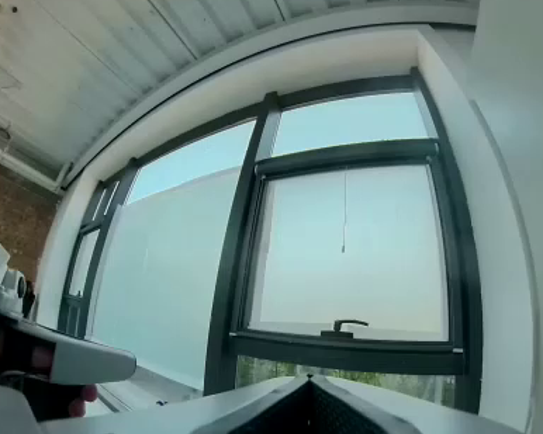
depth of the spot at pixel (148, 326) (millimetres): 1128
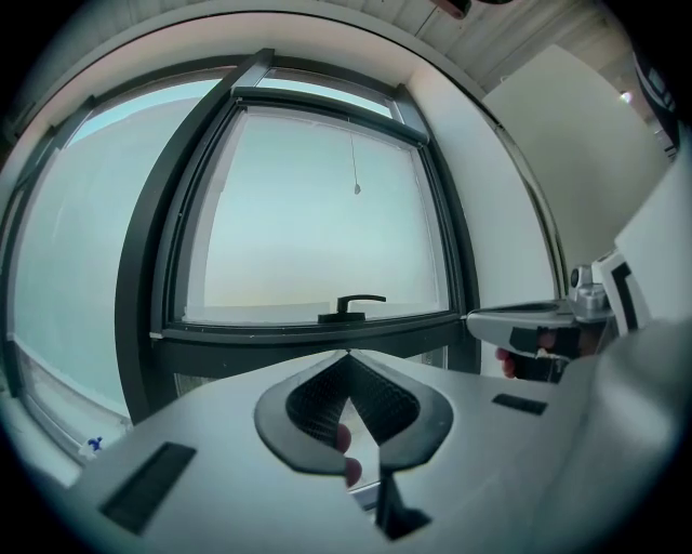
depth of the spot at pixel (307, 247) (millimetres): 422
